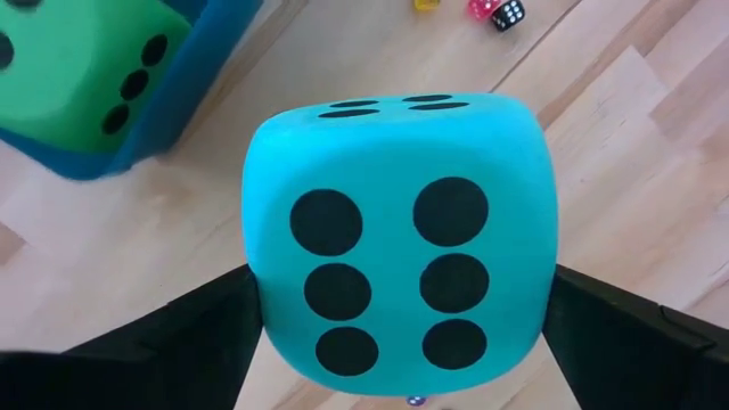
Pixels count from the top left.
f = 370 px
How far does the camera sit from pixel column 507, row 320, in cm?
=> 9.3
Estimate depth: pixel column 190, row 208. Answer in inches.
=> 9.4
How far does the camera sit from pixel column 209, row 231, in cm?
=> 24.3
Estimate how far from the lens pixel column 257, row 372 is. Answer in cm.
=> 26.3
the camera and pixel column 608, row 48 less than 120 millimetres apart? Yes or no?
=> no
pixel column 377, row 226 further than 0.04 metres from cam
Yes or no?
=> yes
